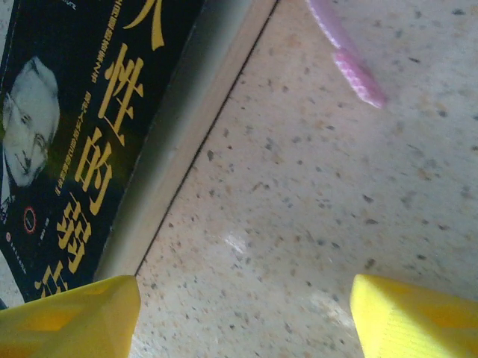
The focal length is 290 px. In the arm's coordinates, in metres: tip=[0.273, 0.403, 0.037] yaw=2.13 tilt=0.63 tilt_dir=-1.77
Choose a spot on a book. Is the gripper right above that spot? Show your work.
Book: pixel (82, 127)
Spot straight below the gripper: (273, 268)
Offset right in the image ≈ -0.085 m
Offset up in the image ≈ 0.059 m
Image right, in the arm's axes = (cos(yaw), sin(yaw)) = (cos(2.13), sin(2.13)) = (-0.531, 0.848)
Image up, in the arm's axes = (-sin(yaw), cos(yaw)) = (-0.848, -0.531)
Move = offset right * image right + offset up * image up = -0.085 * (-0.531, 0.848) + 0.059 * (-0.848, -0.531) = (-0.005, -0.103) m
Goal = tip + move = (0.273, 0.403) + (-0.005, -0.103) = (0.268, 0.300) m
Distance to move = sqrt((-0.005)^2 + (-0.103)^2) = 0.103 m
Lined up (within 0.02 m)? 0.103 >= 0.02, so no
